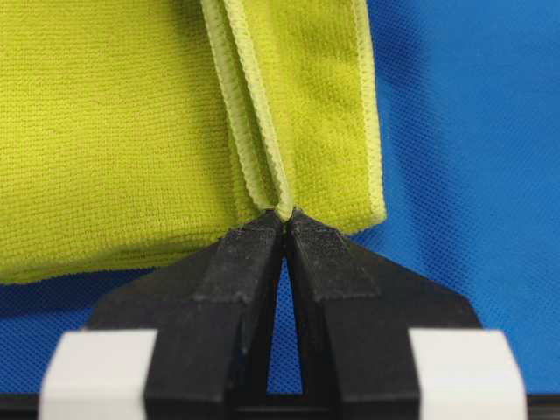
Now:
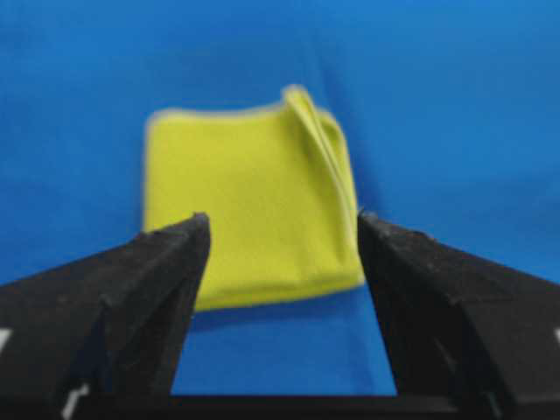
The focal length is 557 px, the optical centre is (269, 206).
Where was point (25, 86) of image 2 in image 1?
out of view
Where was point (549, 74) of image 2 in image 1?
out of view
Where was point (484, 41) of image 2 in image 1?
out of view
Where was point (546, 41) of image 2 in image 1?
out of view
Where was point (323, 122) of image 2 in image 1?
out of view
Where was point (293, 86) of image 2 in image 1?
out of view
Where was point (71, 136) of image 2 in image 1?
out of view
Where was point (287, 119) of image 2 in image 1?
out of view
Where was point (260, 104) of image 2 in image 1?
out of view
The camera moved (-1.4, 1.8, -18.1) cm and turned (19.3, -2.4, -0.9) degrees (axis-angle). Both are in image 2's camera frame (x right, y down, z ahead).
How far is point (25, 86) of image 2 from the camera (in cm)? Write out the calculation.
In image 1: out of view, so can't triangulate
Depth by eye ≈ 46.7 cm
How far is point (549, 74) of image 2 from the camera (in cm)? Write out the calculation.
In image 1: out of view, so can't triangulate
Depth by eye ≈ 41.6 cm
